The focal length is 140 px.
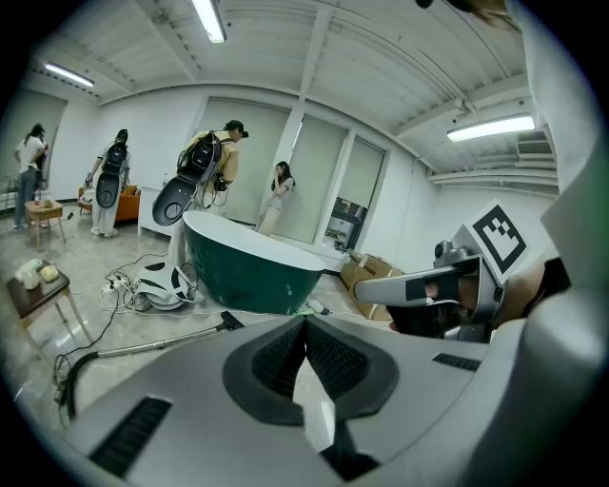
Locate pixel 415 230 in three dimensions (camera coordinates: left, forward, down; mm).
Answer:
(-2330, 2562, -288)

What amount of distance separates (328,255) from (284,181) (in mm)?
1473

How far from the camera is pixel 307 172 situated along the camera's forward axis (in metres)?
2.241

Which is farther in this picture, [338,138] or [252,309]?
[338,138]

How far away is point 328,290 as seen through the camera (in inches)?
79.93

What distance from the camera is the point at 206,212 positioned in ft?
3.975

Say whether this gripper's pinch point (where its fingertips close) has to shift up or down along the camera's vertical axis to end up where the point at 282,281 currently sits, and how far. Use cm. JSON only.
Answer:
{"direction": "down", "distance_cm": 22.1}

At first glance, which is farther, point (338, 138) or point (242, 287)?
point (338, 138)

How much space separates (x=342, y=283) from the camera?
7.768ft

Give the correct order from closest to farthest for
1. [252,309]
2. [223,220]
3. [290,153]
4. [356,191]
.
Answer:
[252,309]
[223,220]
[290,153]
[356,191]

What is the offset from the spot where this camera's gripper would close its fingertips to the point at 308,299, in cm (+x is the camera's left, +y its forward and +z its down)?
(-4.7, 145.1, 56.7)

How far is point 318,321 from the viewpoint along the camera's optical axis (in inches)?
3.82

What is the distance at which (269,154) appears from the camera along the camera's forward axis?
209.9 centimetres

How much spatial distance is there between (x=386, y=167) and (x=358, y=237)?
55.80 inches

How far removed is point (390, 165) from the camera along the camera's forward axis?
7.206 feet

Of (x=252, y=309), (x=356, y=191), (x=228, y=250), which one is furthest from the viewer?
(x=356, y=191)

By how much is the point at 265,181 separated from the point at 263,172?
0.497ft

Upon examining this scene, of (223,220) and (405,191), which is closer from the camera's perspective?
(223,220)

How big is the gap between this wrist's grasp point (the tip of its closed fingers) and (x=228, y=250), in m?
0.915

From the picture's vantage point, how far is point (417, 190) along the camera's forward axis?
236.4 centimetres

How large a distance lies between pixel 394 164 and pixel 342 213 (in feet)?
4.539

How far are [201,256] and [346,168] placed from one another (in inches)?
98.55

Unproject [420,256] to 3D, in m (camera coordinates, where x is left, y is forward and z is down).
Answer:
(-2.622, 2.724, 0.271)

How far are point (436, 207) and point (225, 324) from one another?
4114 mm

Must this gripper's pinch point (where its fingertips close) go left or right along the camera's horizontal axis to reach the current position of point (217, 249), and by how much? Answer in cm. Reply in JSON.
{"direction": "left", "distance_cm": 57.5}

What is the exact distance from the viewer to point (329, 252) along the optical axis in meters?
2.565

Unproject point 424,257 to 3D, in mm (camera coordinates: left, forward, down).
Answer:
(-2777, 2725, 298)
